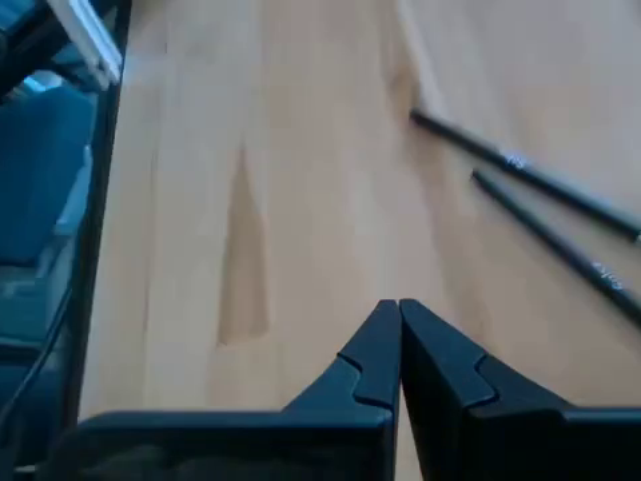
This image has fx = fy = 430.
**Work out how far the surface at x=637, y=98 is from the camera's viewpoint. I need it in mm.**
137 mm

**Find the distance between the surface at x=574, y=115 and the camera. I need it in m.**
0.148 m

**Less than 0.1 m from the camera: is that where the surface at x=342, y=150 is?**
no

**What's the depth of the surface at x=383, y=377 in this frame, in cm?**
6.4 cm

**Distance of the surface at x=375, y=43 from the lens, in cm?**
21.8 cm

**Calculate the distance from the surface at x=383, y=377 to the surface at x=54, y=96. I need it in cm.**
143.3 cm

